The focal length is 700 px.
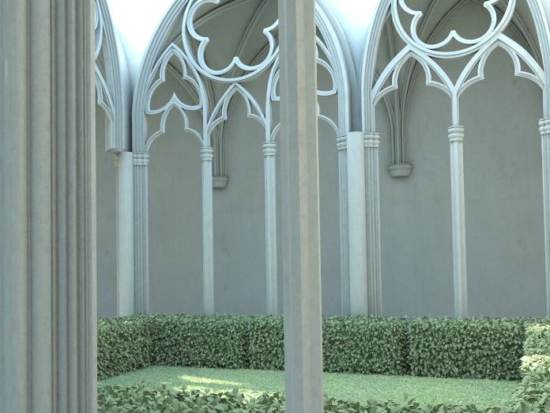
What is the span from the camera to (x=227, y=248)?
1765 centimetres

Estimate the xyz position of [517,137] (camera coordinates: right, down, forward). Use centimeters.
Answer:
(529, -150, 1546)

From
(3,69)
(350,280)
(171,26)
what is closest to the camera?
(3,69)

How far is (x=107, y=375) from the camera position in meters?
10.9

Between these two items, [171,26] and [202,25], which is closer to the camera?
[171,26]

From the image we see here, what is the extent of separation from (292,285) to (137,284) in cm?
1039

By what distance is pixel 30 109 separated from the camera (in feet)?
13.6

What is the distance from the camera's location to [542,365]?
6.22m

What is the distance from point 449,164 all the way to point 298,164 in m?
12.8

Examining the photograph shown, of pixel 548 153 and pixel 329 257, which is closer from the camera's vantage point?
pixel 548 153

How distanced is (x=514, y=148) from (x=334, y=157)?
159 inches

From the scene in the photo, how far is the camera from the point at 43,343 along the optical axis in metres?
4.03

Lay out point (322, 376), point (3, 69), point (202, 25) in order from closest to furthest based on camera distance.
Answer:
point (322, 376), point (3, 69), point (202, 25)

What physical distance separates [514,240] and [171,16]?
859cm

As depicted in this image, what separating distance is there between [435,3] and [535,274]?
6.14 metres

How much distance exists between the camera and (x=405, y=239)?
16.1m

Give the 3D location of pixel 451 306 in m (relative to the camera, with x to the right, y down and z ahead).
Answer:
(3.94, 2.24, 15.67)

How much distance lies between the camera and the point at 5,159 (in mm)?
4197

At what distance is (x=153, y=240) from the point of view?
1841 cm

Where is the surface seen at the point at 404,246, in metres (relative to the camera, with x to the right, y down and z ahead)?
(2.98, 0.92, 16.12)

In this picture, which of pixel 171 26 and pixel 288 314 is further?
pixel 171 26

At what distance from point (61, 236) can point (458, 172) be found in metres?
8.73

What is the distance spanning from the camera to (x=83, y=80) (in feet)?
14.0
